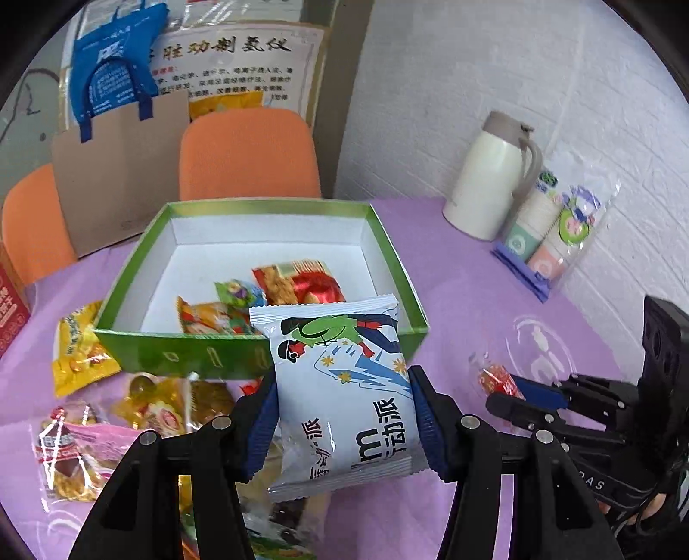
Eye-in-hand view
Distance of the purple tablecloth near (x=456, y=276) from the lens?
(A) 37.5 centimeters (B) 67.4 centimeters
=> (A)
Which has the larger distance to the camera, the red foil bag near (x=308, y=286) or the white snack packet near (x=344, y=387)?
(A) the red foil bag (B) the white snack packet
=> (A)
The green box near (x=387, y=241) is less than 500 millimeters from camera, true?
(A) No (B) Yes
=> (B)
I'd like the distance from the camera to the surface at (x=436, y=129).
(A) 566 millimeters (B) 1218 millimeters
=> (A)
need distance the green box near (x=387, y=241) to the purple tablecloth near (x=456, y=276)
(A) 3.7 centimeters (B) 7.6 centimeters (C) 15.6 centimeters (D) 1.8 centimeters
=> (C)
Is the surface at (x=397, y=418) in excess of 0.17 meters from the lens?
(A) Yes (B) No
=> (B)
